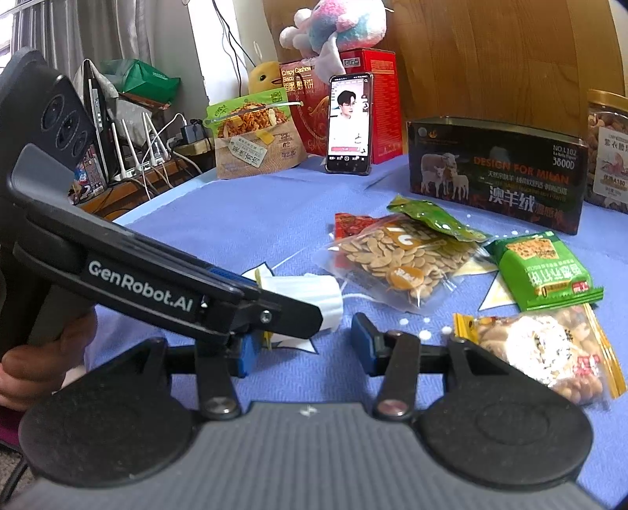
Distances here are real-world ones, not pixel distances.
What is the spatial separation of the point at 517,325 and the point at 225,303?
0.133m

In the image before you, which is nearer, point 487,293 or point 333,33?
point 487,293

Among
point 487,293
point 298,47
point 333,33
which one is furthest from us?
point 298,47

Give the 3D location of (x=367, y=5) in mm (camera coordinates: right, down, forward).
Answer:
(102, -403, 344)

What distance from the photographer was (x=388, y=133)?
47.1 centimetres

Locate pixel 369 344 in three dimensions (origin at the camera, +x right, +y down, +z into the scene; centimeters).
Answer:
(2.4, 3.4, 10.3)

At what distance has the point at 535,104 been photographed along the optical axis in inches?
12.32

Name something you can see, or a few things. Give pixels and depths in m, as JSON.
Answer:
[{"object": "peanut packet", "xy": [542, 353], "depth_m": 0.096}]

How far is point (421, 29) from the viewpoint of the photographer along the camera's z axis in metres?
0.381

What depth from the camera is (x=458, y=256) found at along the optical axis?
7.56 inches

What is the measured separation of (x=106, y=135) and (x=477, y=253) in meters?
0.879

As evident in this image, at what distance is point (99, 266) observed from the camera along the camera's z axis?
0.071 m

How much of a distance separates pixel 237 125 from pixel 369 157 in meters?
0.243

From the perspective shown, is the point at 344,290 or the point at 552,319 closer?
the point at 552,319

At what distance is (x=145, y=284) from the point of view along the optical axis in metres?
0.079

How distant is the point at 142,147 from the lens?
0.729 meters

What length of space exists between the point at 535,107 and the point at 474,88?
11.4 centimetres

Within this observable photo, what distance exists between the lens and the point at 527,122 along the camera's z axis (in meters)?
0.341
